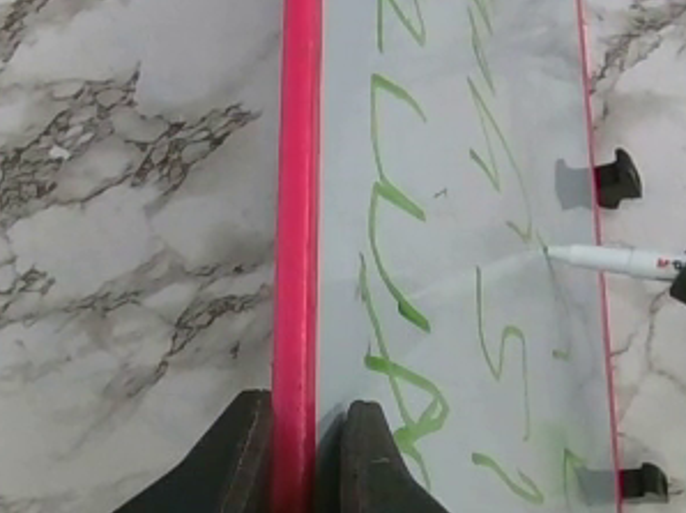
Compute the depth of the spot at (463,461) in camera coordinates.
The spot at (463,461) sits about 204 mm away.
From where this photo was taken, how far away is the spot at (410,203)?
It's 195 mm away.
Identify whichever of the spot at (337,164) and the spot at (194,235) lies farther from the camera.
The spot at (194,235), it's more distant.
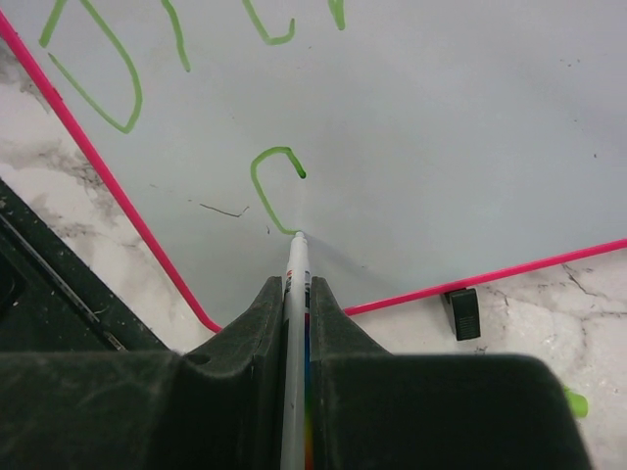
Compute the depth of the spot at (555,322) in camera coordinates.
The spot at (555,322) sits about 214 mm away.
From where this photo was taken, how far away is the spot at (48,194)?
It's 318 mm away.
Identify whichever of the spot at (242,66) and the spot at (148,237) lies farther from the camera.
The spot at (148,237), it's more distant.
